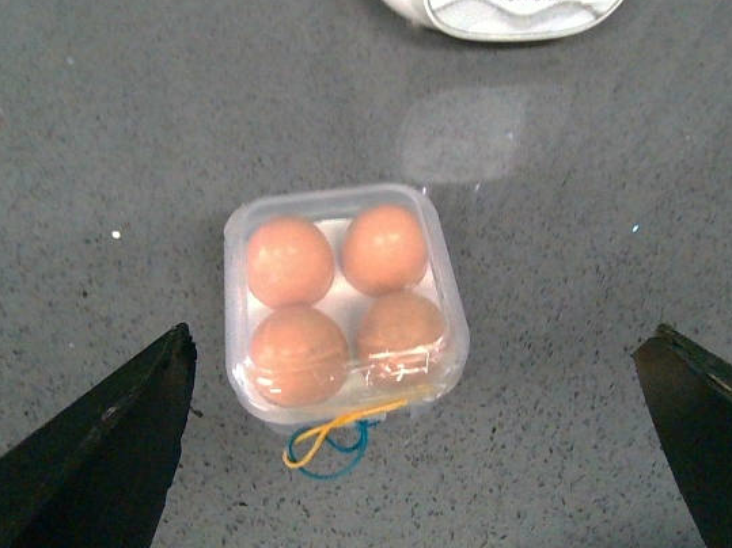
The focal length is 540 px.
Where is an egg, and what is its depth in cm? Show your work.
Pixel: (291, 262)
Edges: (290, 217), (290, 304)
Span in pixels = 304 - 217 = 87 px
True span ≈ 4.0 cm
Distance = focal length · true span / span in pixels = 540 · 4.0 / 87 = 24.8 cm
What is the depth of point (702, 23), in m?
0.46
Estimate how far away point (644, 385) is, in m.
0.10
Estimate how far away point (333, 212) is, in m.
0.25
